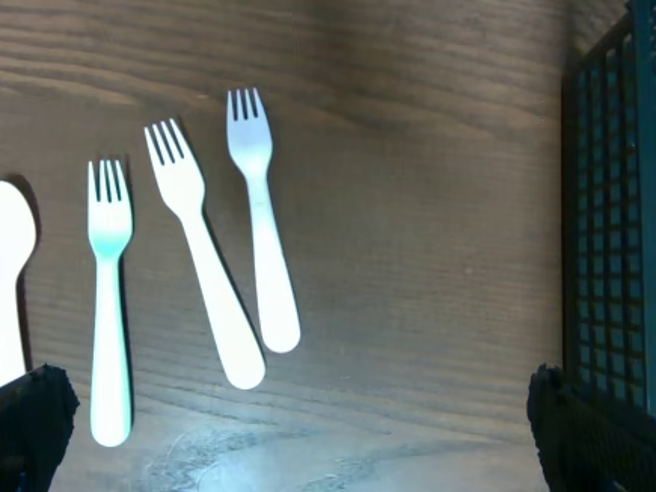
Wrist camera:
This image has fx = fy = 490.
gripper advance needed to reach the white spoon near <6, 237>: 178 millimeters
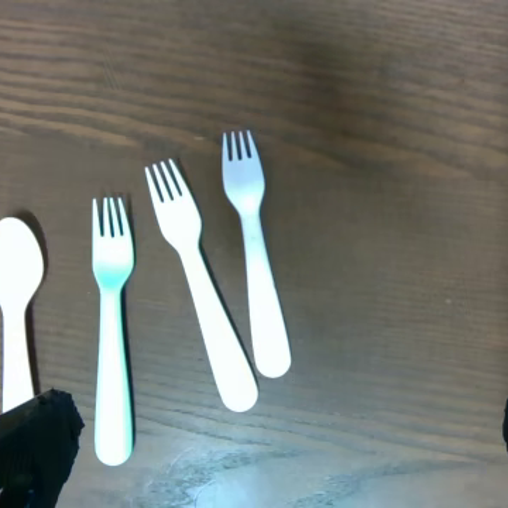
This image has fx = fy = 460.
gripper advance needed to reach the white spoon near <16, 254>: 183 millimeters
